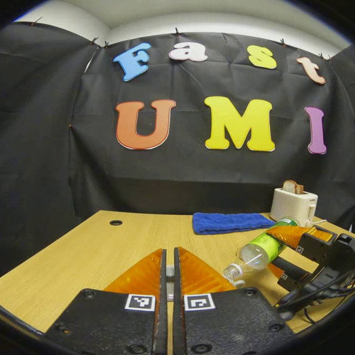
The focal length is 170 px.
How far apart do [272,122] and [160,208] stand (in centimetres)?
75.7

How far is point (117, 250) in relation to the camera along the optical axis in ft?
1.361

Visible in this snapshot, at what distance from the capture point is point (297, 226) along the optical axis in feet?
0.683

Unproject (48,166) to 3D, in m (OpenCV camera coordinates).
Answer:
(-0.667, -0.073, 0.680)

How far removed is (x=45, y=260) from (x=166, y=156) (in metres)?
0.683

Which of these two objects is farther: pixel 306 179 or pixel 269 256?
pixel 306 179

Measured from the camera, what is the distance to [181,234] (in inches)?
22.03

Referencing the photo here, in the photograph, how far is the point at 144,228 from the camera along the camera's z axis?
60.1 centimetres

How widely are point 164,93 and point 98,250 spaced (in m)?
0.862

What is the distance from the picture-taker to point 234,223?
603 millimetres

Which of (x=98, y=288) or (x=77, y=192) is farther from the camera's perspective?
(x=77, y=192)

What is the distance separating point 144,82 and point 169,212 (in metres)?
0.825

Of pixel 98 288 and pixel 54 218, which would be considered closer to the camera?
pixel 98 288

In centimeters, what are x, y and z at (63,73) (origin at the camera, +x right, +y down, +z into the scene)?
(-70.9, -76.2, 67.6)

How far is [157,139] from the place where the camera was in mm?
787

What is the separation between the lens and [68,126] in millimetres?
781

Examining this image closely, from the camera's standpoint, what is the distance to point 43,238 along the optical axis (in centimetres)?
60.5
